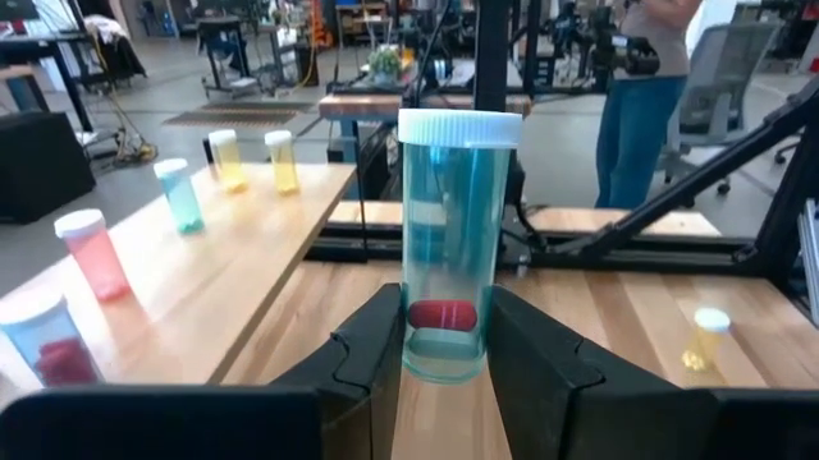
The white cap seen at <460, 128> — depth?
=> roughly 8.3 centimeters
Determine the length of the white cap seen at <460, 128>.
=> roughly 2.7 centimeters
